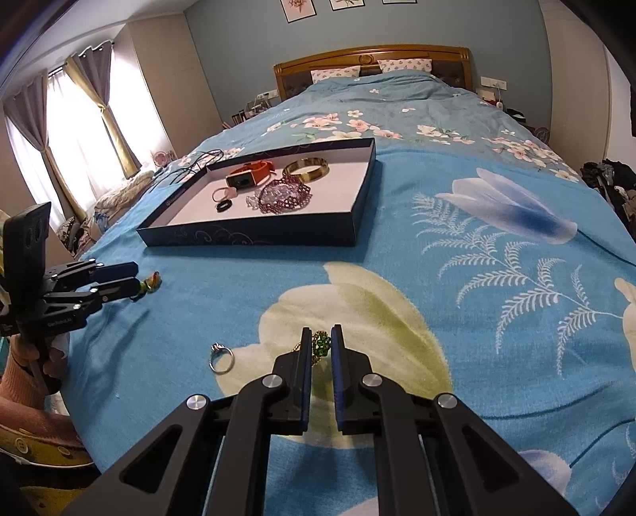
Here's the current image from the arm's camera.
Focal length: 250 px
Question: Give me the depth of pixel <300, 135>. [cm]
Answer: 58.3 centimetres from the camera.

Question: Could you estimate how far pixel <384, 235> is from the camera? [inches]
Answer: 7.5 inches from the camera.

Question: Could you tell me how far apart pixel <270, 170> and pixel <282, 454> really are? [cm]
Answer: 34.2 centimetres or so.

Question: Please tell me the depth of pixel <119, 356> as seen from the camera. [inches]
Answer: 6.3 inches, roughly.

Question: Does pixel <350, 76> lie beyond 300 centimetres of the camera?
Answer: No

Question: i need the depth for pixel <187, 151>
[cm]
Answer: It's about 210.3 centimetres away.

